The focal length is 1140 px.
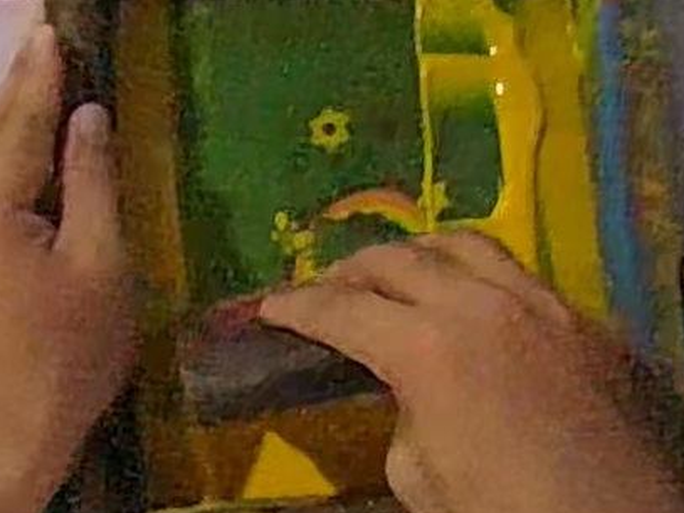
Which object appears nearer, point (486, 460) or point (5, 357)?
point (486, 460)

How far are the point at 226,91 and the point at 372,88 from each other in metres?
0.063

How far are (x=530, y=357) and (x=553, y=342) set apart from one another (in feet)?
0.037

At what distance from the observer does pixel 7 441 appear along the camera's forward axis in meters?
0.393

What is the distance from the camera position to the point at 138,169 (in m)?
0.481

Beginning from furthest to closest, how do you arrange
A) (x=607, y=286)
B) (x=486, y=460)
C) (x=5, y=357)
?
(x=607, y=286) > (x=5, y=357) > (x=486, y=460)

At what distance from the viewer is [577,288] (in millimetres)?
482

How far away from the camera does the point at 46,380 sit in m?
0.401

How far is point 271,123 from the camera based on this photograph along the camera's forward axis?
49.5cm

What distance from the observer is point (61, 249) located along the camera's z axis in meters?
0.406

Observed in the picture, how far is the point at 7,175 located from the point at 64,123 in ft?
0.112

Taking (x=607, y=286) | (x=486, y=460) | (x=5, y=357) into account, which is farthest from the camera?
(x=607, y=286)

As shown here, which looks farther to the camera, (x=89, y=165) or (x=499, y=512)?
(x=89, y=165)

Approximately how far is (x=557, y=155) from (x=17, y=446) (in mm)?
257

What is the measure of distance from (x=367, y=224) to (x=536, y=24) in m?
0.116

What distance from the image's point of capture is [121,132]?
1.574 ft

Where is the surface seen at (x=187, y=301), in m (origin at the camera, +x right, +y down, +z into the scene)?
(-0.065, 0.019, 0.481)

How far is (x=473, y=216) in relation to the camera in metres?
0.494

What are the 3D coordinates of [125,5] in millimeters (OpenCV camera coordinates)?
(-90, -104, 478)

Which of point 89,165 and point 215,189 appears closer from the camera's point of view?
point 89,165

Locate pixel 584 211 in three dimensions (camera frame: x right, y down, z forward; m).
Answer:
(0.103, -0.019, 0.494)

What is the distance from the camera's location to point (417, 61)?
0.501 meters

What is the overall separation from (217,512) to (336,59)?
0.200 m
